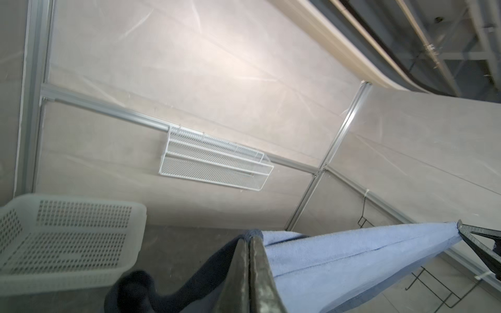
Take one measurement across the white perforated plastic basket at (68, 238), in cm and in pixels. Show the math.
True size ≈ 26.6 cm
Edges: (73, 197), (73, 289)
Size in pixels = 289 - 197 = 92 px
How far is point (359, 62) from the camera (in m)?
0.779
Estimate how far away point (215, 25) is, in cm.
58.3
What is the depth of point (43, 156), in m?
0.548
